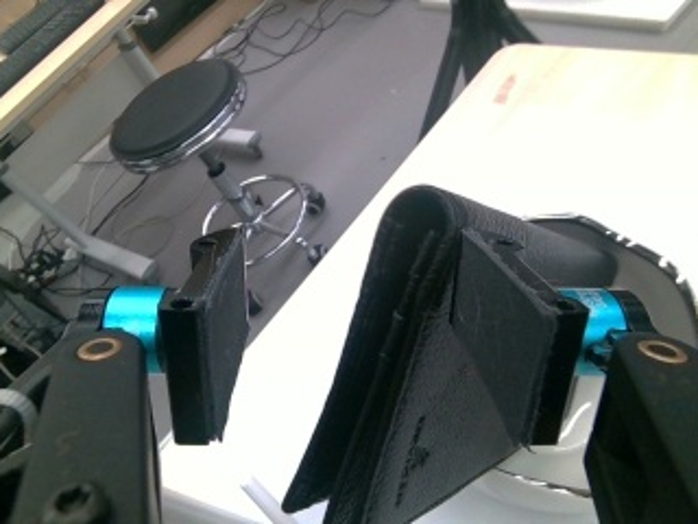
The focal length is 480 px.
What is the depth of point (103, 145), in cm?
218.8
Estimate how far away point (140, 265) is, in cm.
144.9
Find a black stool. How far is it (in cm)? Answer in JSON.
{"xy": [175, 116], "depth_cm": 94.4}
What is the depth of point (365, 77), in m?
1.701
